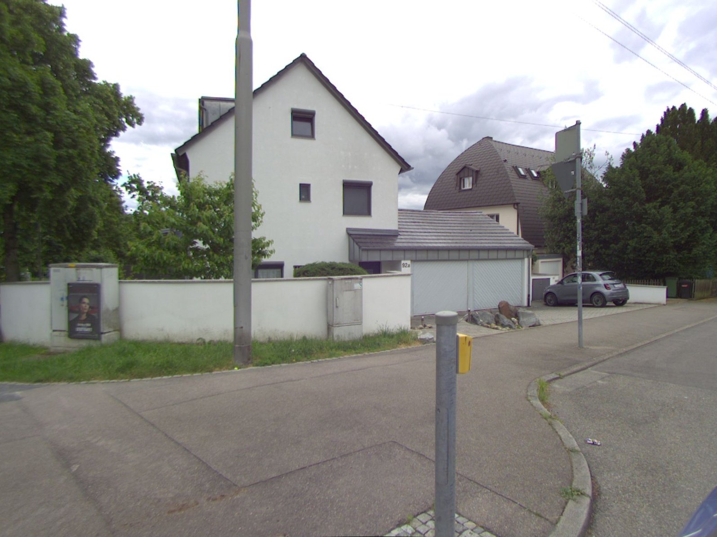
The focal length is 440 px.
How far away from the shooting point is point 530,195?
29.2m

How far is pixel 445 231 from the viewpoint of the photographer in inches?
758

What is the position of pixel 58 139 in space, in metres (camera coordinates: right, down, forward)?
(-7.80, -3.25, 11.88)

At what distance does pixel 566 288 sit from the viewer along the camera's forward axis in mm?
19402

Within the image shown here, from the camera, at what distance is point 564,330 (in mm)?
10003

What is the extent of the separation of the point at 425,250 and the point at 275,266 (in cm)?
573

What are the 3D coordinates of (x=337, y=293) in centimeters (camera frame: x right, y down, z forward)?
(-38, 44, 806)

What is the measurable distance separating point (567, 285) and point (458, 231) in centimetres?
531

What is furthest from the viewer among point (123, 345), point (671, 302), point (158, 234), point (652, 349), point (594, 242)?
point (594, 242)

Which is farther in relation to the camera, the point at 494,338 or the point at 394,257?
the point at 394,257

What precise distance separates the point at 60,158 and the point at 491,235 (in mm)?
15889

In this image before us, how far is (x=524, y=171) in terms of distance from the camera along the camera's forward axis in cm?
3004

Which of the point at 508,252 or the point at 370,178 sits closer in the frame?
the point at 370,178

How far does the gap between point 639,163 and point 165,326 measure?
2426 centimetres

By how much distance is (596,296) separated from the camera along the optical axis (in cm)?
1808

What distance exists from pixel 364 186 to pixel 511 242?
7.11 m

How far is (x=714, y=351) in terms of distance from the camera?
817 cm

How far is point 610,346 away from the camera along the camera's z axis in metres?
8.24

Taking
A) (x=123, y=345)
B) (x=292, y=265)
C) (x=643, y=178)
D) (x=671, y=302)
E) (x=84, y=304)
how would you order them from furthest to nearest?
(x=643, y=178) → (x=671, y=302) → (x=292, y=265) → (x=84, y=304) → (x=123, y=345)

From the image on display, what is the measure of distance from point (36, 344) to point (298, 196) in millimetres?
9624

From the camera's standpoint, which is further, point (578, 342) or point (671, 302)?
point (671, 302)

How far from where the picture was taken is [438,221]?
66.5 ft

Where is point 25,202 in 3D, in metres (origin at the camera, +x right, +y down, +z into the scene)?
(-17.28, -3.33, 23.78)
